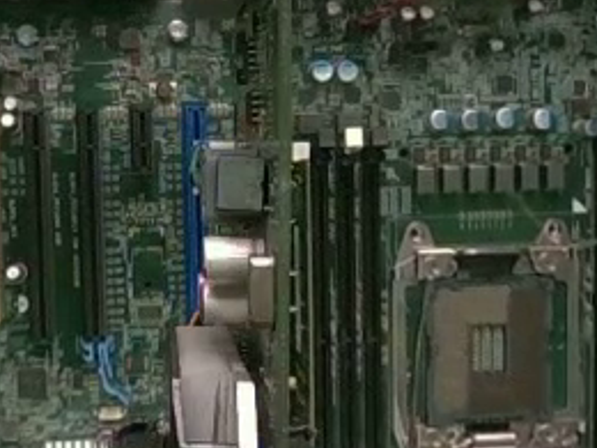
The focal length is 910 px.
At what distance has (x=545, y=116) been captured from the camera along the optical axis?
1.215 feet

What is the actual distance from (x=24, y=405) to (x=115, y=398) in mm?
36

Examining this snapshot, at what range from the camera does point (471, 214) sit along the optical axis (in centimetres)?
37.4

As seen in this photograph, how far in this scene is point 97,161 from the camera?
1.131 ft

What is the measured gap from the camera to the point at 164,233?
352 mm

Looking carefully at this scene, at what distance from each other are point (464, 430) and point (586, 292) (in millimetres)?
74

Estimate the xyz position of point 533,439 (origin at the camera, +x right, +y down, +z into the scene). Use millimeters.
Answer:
(92, 86, 381)

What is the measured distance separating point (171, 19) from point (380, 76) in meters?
0.09

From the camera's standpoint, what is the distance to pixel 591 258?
384mm

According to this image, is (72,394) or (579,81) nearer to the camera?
(72,394)

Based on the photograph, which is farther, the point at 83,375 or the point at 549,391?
the point at 549,391

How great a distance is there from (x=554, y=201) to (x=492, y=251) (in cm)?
3.3

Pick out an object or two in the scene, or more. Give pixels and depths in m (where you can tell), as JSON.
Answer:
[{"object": "motherboard", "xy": [95, 205], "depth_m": 0.346}, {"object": "gpu", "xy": [272, 325]}, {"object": "memory sticks", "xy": [345, 299], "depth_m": 0.365}]

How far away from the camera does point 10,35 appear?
33.5cm

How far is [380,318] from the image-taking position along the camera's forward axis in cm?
36.9

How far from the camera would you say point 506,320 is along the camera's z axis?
14.91 inches

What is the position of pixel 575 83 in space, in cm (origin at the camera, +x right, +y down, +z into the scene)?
(10.8, -5.6, 37.7)
